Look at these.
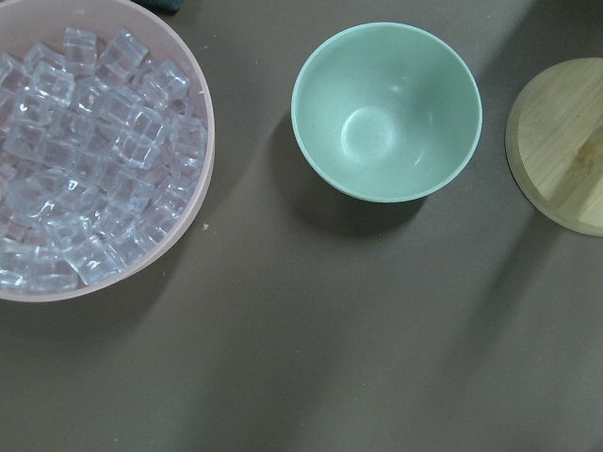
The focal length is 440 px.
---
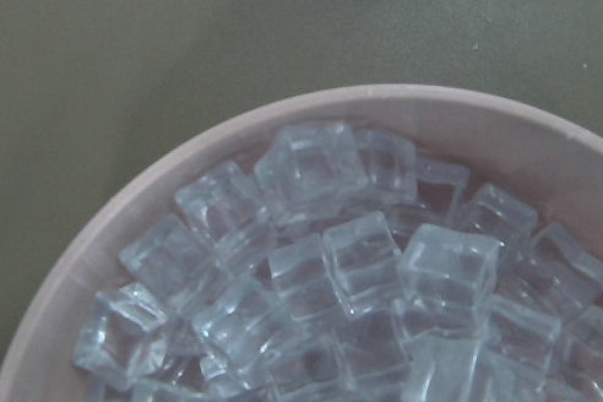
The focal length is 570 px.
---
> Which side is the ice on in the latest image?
left
